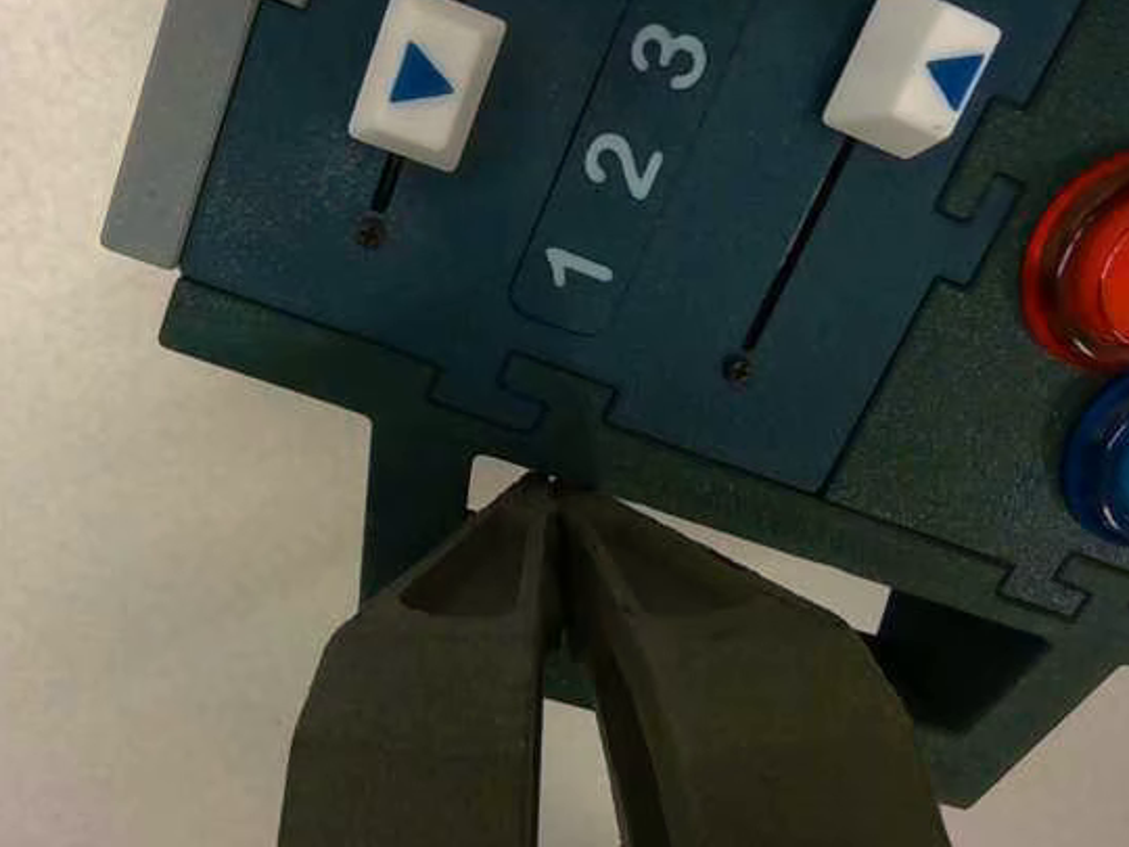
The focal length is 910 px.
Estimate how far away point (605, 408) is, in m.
0.130
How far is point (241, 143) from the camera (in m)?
0.113
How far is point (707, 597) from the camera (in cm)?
9.5
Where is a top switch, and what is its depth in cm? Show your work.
Pixel: (923, 51)
Edges: (877, 147), (946, 3)
Size in pixels = √((946 - 877)² + (147 - 3)²) = 160 px
Physical size ≈ 1.8 cm
Distance = focal length × physical size / size in pixels = 910 × 1.8 / 160 = 10.2 cm
